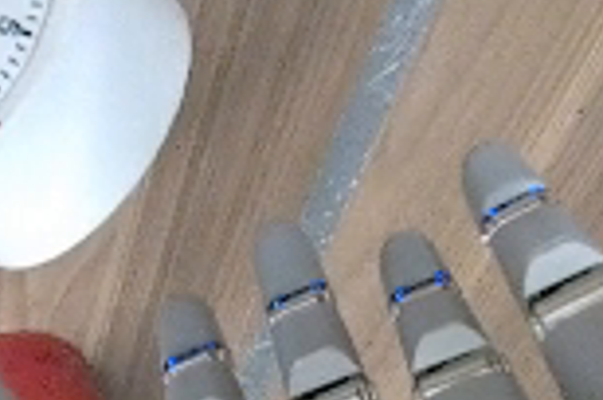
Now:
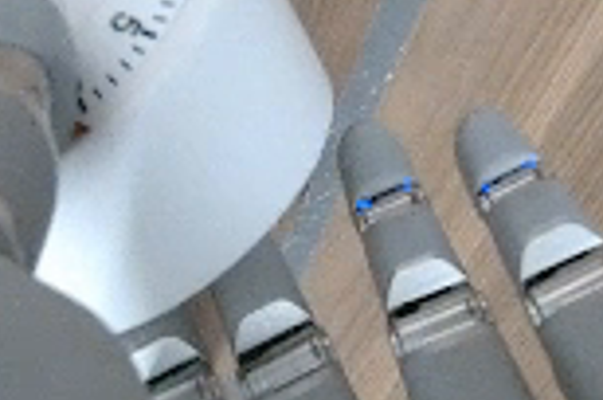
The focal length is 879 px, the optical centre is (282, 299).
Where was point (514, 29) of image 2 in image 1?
[480, 128]
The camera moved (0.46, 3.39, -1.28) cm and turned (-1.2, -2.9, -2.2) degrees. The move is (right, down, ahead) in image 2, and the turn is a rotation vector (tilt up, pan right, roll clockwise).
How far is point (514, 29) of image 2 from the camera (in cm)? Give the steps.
Same point in image 1: (480, 128)
Lens distortion: small, but non-square pixels can throw off triangulation
Estimated depth ≈ 35.4 cm
